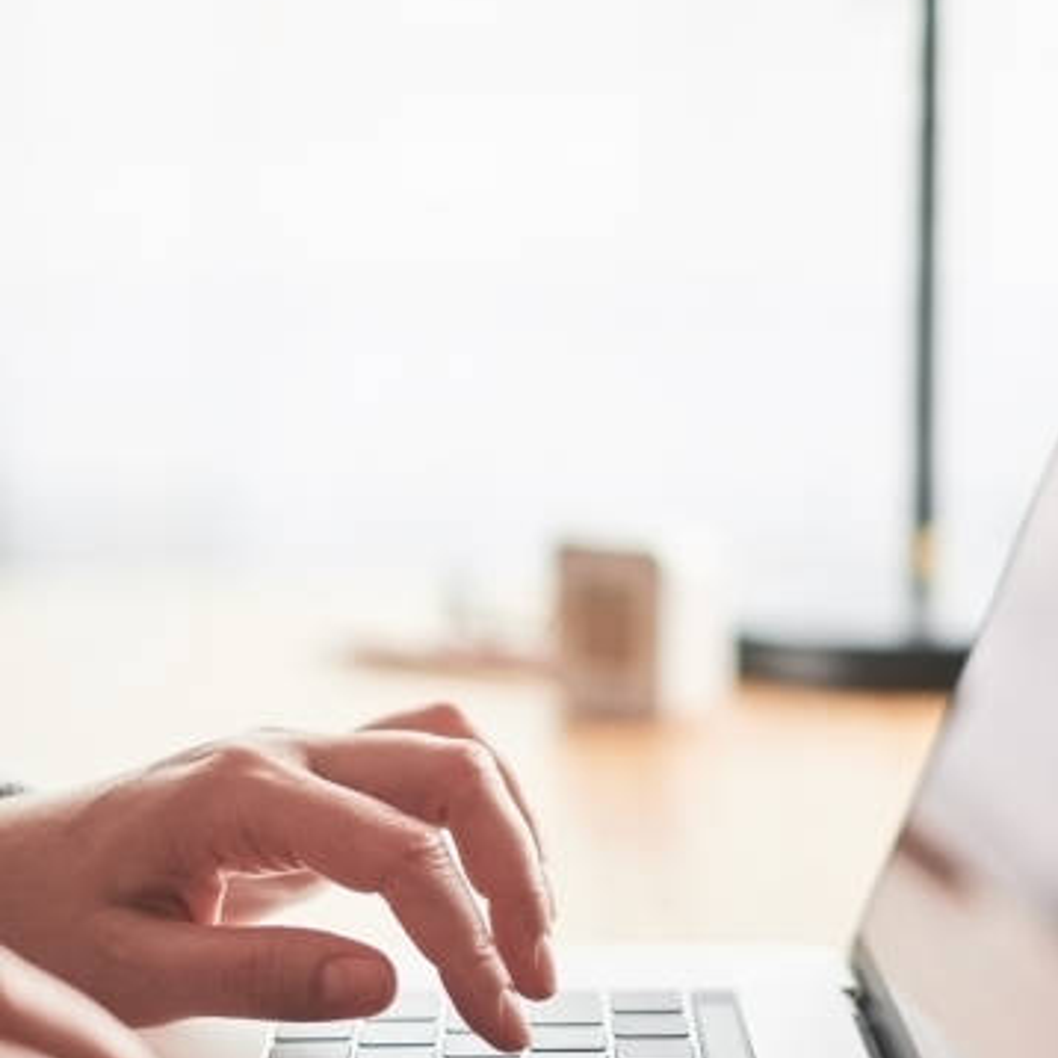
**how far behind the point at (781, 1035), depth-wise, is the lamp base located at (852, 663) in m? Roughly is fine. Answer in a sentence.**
From the viewpoint, the lamp base located at (852, 663) is farther than the point at (781, 1035) by approximately 0.6 m.

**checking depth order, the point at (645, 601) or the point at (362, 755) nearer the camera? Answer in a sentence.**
Weighing the point at (645, 601) against the point at (362, 755) for camera distance, the nearer is the point at (362, 755).

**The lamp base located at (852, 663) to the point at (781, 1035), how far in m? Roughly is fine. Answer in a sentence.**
The vector from the lamp base located at (852, 663) to the point at (781, 1035) has a length of 0.6 m.

